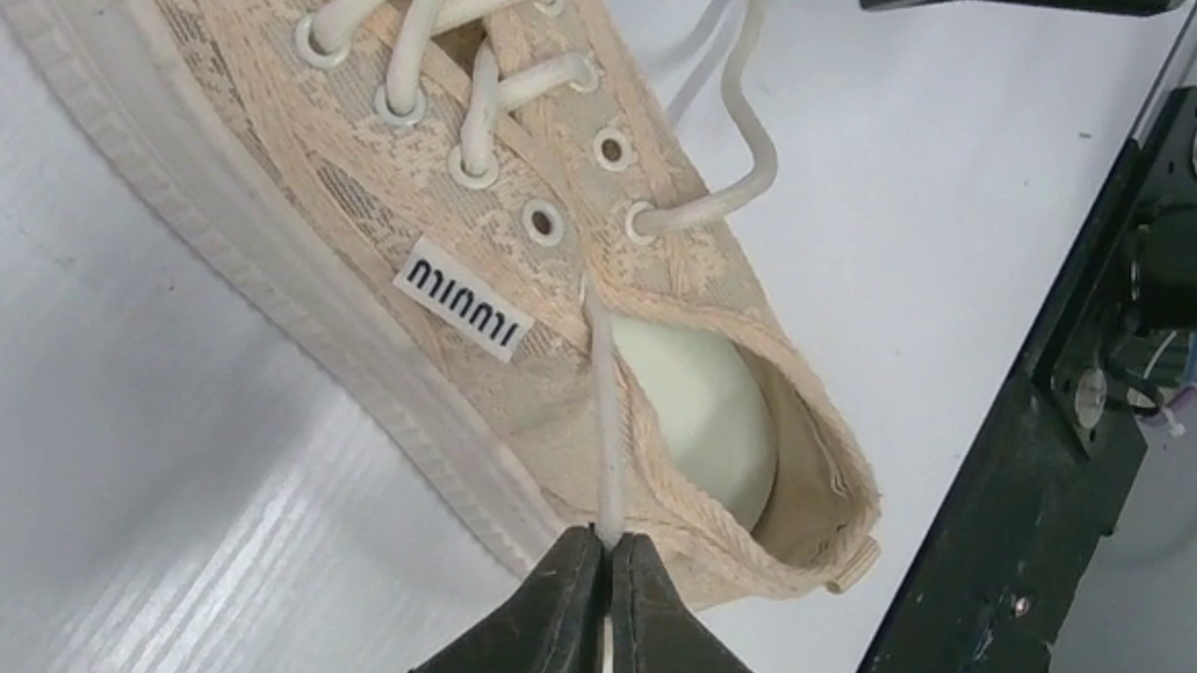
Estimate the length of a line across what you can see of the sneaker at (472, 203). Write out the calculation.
True size ≈ 9.3 cm
Edges: (317, 357), (625, 52)
Size in pixels = √((625 - 317)² + (357 - 52)²) = 433 px
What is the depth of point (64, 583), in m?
0.179
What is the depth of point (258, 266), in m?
0.177
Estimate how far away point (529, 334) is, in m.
0.168
